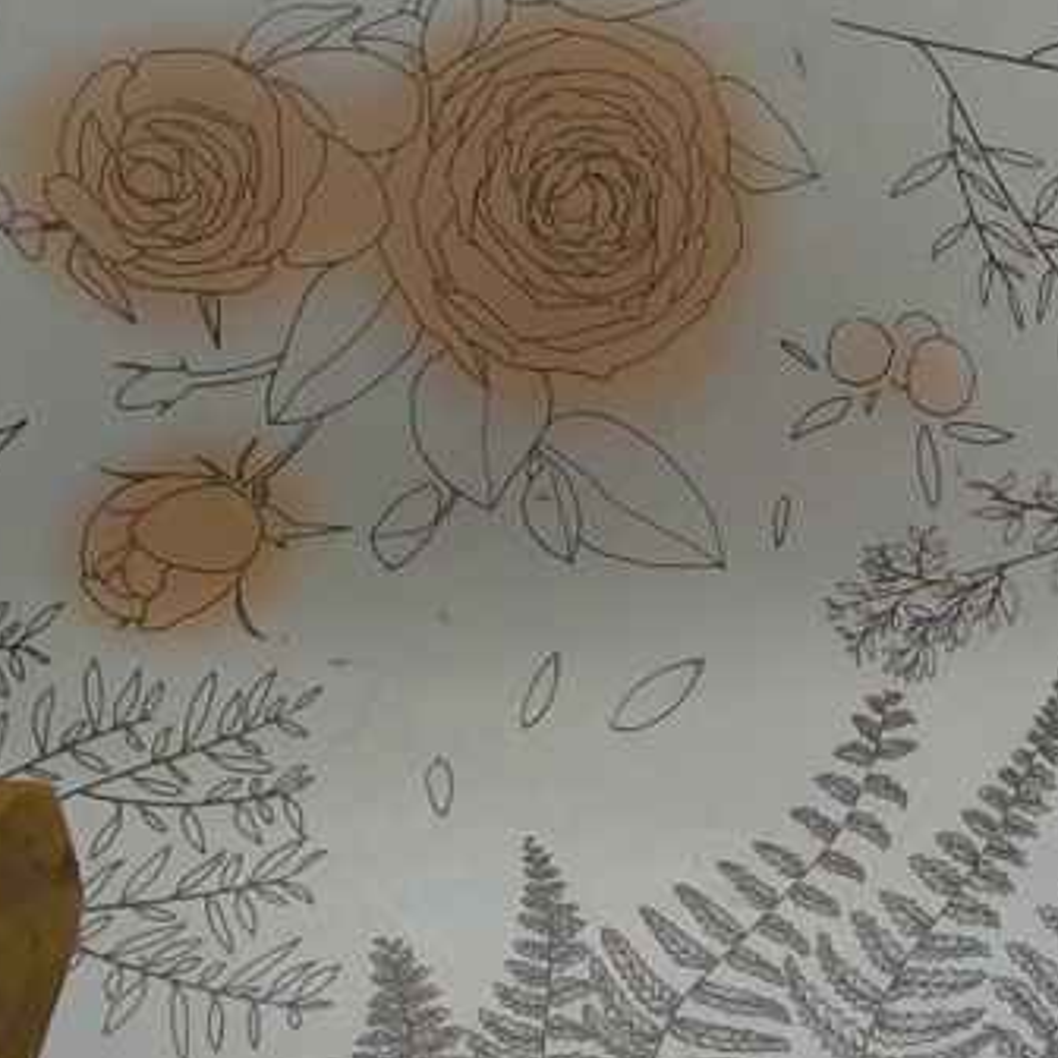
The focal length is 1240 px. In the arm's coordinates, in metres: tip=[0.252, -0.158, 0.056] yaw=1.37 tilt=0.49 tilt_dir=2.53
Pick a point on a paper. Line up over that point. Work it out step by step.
Paper: pixel (659, 303)
Spot straight below the gripper: (578, 684)
Offset right in the picture: about 0.010 m
Offset up in the picture: about 0.043 m
Picture right, in the arm's axes = (cos(yaw), sin(yaw)) = (cos(1.37), sin(1.37)) = (0.199, 0.980)
Picture up, in the arm's axes = (-sin(yaw), cos(yaw)) = (-0.980, 0.199)
Move = offset right * picture right + offset up * picture up = 0.010 * (0.199, 0.980) + 0.043 * (-0.980, 0.199) = (-0.040, 0.018) m
Goal = tip + move = (0.252, -0.158) + (-0.040, 0.018) = (0.212, -0.140) m
Length of the move = sqrt((-0.040)^2 + 0.018^2) = 0.044 m
Already lined up (within 0.02 m)? 0.044 >= 0.02, so no
